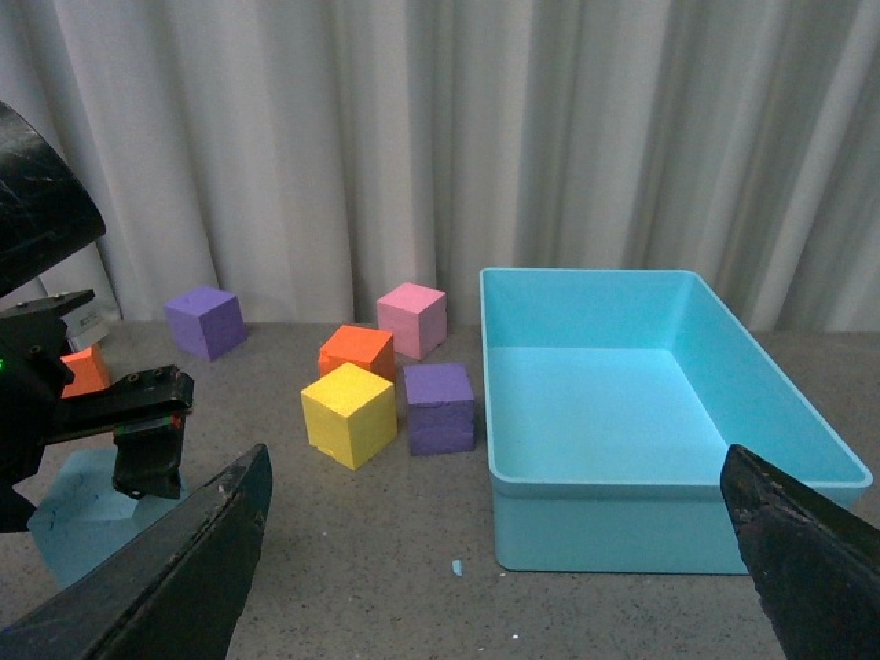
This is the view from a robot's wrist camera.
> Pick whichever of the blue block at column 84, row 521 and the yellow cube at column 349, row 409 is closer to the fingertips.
The blue block.
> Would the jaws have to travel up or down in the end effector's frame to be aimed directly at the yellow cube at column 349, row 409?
Down.
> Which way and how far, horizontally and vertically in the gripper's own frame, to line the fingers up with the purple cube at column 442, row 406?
0.3 inches left, 8.7 inches down.
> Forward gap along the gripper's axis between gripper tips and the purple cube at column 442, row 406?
~12.0 inches.
